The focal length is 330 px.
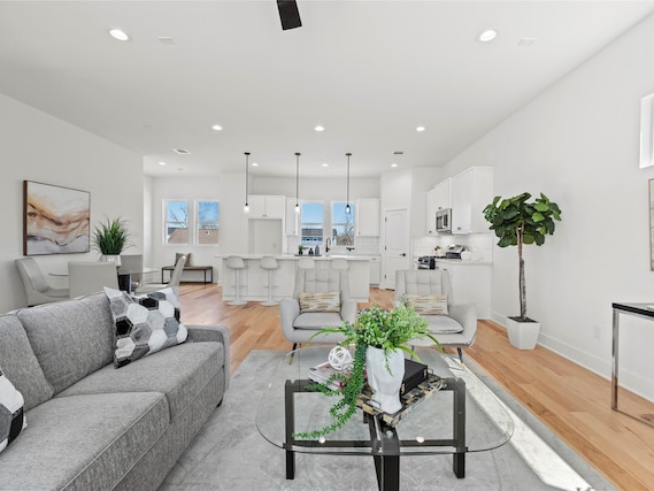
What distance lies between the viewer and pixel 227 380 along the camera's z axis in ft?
8.31

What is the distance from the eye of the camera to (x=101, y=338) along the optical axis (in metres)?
2.07

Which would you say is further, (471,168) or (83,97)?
(471,168)

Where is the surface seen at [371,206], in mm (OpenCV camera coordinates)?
(1235, -1064, 8977)

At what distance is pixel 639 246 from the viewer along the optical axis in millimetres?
2691

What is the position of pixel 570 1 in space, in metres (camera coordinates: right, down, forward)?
(1.85, -1.85, 2.45)

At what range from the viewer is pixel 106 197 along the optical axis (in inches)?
250

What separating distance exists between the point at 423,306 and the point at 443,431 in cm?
212

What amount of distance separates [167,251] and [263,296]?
4.47 m

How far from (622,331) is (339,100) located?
3.87 m

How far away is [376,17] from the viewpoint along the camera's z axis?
2711 mm

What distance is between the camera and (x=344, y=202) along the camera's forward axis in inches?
372

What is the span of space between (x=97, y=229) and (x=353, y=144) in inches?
183

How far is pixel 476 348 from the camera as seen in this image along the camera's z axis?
3.79 m

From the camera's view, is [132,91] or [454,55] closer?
[454,55]

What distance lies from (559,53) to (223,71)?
343cm

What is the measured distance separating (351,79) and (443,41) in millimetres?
1089

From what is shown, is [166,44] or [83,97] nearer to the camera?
[166,44]

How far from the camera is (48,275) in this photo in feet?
16.9

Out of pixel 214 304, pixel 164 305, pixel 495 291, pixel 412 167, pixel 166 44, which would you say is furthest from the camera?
pixel 412 167

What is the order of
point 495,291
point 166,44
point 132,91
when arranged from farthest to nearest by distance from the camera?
point 495,291 > point 132,91 > point 166,44

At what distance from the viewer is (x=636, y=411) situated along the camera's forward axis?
2408mm

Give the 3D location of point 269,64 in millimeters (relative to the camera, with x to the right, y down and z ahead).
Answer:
(-602, -1905, 3505)
